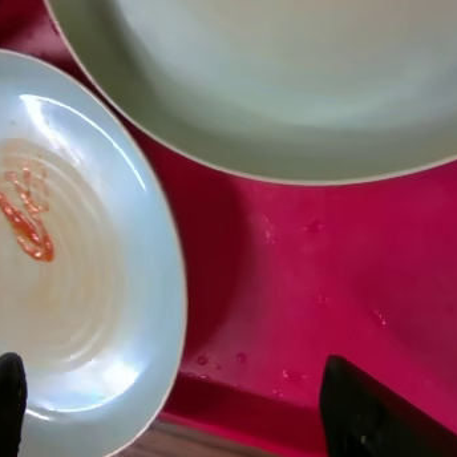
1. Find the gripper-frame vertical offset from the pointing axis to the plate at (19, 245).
down by 2.5 centimeters
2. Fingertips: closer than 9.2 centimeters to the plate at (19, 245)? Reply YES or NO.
NO
